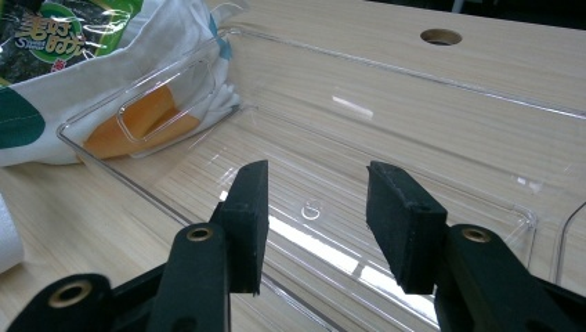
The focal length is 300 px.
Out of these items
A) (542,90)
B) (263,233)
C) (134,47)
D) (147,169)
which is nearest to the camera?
(263,233)

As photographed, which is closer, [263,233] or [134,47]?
[263,233]

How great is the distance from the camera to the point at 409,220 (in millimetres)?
73

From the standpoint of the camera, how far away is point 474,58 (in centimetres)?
33.7

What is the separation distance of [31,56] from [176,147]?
131mm

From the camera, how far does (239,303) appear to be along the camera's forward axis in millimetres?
173

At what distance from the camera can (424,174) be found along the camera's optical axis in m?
0.229

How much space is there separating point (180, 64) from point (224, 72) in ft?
0.223

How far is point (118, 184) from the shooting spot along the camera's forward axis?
0.810 ft

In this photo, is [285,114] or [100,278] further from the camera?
[285,114]

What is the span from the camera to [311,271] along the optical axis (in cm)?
18.4

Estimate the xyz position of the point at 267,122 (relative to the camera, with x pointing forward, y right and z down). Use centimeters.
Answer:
(28.7, -2.3, -4.2)

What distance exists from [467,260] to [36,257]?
261 millimetres

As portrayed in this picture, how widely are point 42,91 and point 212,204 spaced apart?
0.427 feet

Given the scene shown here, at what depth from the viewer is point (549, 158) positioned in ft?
0.755

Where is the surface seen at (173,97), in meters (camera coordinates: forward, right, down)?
(0.241, -0.095, -0.056)

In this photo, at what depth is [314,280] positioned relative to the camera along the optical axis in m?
0.180
